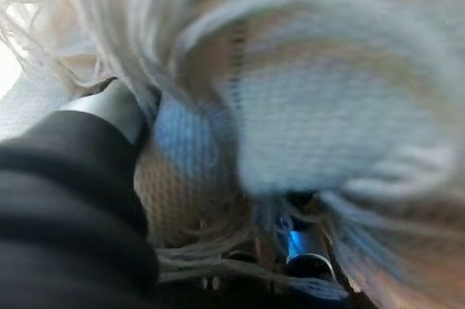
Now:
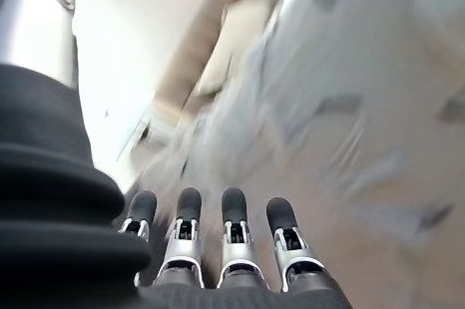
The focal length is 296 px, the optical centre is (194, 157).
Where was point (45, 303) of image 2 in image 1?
on the gripper
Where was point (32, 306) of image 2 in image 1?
on the gripper
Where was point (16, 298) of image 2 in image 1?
on the gripper
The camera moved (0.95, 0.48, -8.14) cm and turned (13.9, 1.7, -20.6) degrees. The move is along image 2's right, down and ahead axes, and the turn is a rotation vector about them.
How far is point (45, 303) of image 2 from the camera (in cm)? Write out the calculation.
Same point in image 1: it moves with the camera, so can't triangulate
Depth ≈ 5.2 cm
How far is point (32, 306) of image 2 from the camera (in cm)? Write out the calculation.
Same point in image 1: it moves with the camera, so can't triangulate
Depth ≈ 5.0 cm
